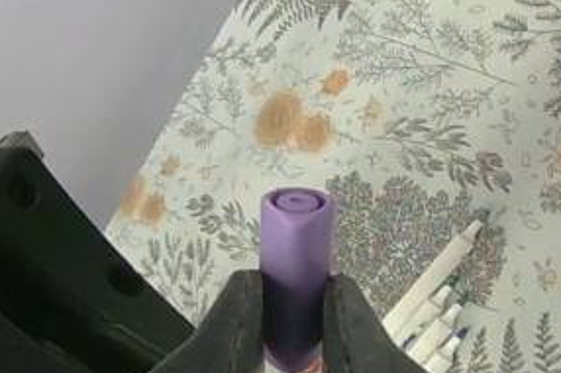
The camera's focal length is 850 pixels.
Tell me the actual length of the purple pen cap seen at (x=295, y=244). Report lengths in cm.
3 centimetres.
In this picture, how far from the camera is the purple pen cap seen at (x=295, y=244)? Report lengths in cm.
14 centimetres.
